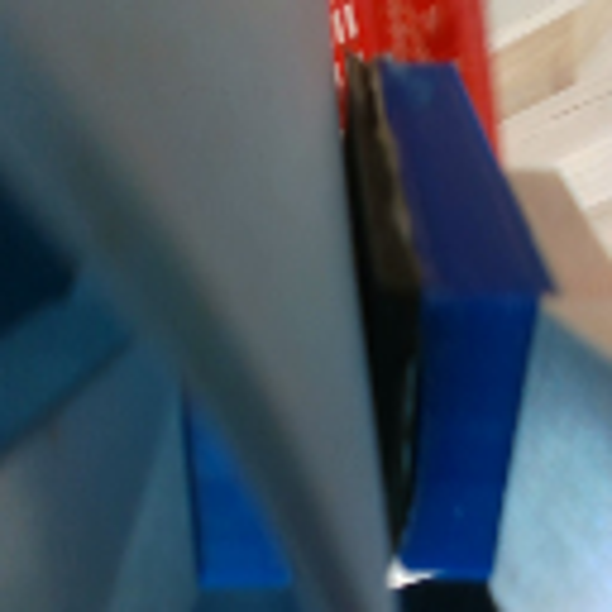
The image puts pixel column 580, row 112 at a depth of 38.6cm.
From where the picture was taken, pixel column 537, row 121 is about 38.9cm away.
The distance separating pixel column 580, row 112 and pixel column 537, row 121 is roughly 2.7cm.
